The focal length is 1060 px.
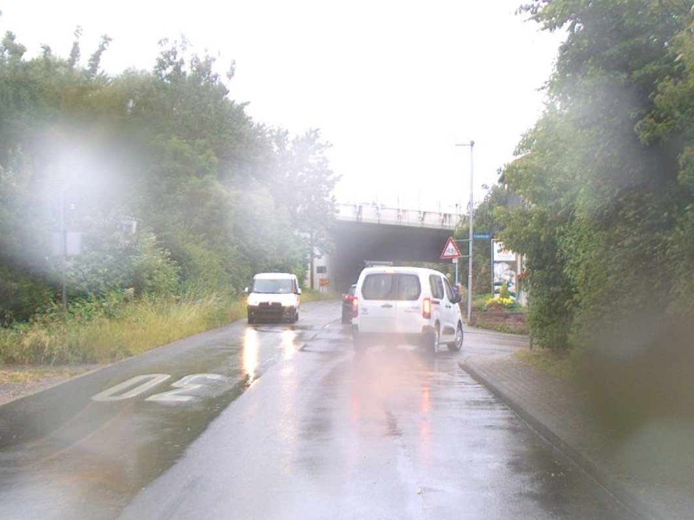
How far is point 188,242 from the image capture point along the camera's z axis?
120 feet

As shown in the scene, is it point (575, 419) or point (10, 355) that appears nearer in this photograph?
point (575, 419)

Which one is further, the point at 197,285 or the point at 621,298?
the point at 197,285

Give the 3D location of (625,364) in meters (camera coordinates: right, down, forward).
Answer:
(3.49, 1.25, 13.16)

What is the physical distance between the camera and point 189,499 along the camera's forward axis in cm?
748

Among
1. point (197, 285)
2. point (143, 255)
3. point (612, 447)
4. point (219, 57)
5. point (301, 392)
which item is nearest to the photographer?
point (612, 447)

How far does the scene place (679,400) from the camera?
34.5 feet

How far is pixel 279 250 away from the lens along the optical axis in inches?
3071

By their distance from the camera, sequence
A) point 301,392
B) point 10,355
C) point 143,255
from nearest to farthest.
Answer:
point 301,392 → point 10,355 → point 143,255

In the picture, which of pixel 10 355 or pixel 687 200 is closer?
pixel 687 200

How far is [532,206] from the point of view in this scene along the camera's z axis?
1795 cm

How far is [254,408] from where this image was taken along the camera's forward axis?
12.8m

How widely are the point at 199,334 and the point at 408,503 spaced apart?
23.0 metres

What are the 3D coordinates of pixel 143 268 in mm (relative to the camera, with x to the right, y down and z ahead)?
(-5207, 219, 27405)

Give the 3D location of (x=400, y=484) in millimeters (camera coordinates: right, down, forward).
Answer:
(407, 1623, 8022)

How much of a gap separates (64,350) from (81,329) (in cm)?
69

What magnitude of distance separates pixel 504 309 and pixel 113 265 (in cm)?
1588

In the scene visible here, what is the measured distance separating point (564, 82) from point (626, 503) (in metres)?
4.90

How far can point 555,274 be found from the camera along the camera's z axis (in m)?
18.3

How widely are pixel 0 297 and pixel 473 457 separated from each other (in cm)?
1302

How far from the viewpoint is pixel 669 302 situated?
11.7 m

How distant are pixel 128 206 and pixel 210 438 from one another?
20.2m

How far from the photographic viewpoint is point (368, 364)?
863 inches
